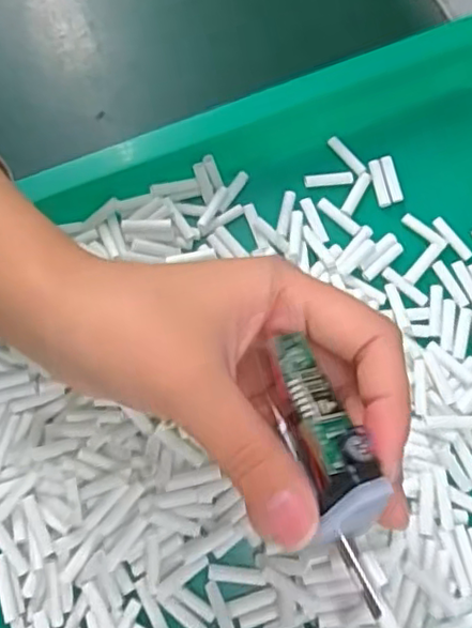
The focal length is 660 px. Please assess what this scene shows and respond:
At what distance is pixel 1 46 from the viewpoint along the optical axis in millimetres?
321

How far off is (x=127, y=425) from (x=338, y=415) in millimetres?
118

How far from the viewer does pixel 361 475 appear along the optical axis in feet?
0.589

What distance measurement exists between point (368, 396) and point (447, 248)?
0.444 feet

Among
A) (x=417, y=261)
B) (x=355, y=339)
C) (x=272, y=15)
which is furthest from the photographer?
(x=272, y=15)

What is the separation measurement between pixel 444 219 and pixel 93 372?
0.615 feet

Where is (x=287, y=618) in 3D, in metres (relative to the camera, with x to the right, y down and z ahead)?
(0.018, 0.112, 0.280)

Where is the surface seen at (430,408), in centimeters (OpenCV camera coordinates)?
(8.0, 3.6, 29.3)

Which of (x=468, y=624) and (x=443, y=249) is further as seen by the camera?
(x=443, y=249)

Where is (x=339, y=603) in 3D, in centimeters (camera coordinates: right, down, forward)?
(3.8, 10.5, 27.8)

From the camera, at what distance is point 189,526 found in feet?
0.922

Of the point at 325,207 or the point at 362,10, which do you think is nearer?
the point at 325,207

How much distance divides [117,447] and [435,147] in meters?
0.202

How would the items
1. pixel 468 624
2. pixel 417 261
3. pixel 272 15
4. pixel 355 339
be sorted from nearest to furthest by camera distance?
pixel 355 339 → pixel 468 624 → pixel 417 261 → pixel 272 15

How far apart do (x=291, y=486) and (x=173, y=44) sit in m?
0.245

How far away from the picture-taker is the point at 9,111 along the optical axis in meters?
0.314

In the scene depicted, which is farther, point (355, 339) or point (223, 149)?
point (223, 149)

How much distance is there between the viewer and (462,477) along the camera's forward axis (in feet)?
0.959

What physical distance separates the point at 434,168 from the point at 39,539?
236mm

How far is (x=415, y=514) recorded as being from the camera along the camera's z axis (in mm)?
286

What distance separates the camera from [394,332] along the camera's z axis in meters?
0.205

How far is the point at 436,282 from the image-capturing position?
306 millimetres

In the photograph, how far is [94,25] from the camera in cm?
32.7
